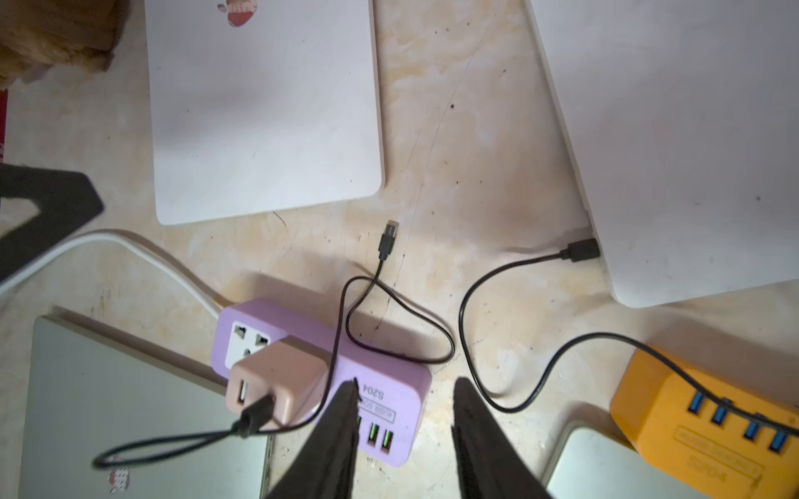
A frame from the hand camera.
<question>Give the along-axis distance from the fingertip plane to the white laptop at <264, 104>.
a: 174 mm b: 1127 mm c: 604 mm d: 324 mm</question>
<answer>a</answer>
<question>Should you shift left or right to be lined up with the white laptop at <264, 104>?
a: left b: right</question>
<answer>a</answer>
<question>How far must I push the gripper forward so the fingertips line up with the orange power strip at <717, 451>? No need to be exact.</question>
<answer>14 mm</answer>
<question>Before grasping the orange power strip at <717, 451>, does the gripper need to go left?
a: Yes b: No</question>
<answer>b</answer>
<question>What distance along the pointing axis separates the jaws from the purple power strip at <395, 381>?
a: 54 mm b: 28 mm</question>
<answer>a</answer>
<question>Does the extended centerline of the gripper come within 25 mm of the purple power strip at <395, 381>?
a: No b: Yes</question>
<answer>a</answer>
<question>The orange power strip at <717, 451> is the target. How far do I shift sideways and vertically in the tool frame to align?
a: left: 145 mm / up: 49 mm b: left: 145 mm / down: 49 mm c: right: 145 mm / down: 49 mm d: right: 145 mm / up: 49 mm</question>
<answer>c</answer>
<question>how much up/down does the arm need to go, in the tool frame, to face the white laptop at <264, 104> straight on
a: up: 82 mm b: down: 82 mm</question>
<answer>a</answer>
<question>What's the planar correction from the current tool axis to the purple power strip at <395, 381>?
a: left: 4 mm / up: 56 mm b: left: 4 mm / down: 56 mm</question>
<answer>b</answer>
